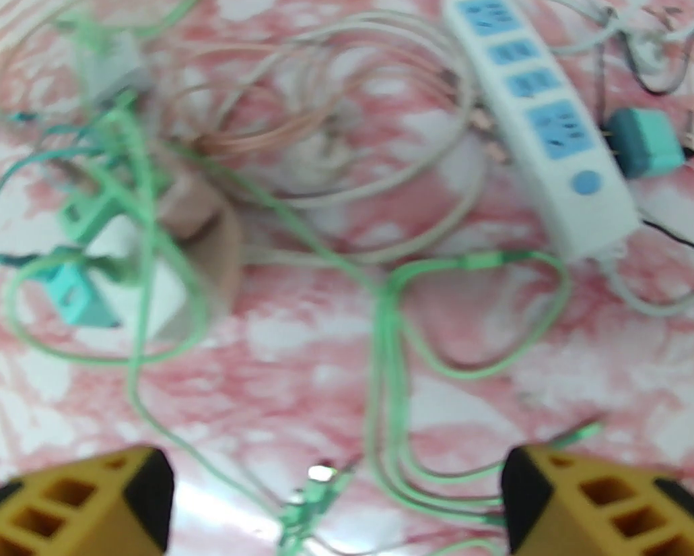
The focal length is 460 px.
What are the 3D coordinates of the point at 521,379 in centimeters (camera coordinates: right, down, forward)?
(9.6, 5.6, 22.9)

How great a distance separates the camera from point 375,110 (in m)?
0.265

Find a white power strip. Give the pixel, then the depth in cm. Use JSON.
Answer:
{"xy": [541, 115], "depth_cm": 22.2}

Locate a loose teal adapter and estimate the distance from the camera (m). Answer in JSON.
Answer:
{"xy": [647, 141], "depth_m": 0.214}

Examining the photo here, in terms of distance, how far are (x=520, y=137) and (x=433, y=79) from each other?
75 mm

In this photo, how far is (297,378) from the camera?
0.243 m

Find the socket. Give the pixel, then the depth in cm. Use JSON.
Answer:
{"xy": [222, 257], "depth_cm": 24.1}

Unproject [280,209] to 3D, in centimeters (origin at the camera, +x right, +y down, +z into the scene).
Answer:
(-3.9, -4.0, 26.1)

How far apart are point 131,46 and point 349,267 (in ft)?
0.761

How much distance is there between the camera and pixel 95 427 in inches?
9.91

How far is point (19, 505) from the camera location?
0.054 meters

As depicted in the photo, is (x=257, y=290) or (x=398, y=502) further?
(x=257, y=290)

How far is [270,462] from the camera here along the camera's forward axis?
0.237m

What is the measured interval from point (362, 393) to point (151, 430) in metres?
0.133

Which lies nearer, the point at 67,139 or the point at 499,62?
the point at 499,62

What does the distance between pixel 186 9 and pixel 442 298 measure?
0.301m

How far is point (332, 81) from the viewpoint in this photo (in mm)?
272

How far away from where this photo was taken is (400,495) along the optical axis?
8.81 inches

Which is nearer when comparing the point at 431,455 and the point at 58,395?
the point at 431,455

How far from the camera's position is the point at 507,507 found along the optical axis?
0.297 ft
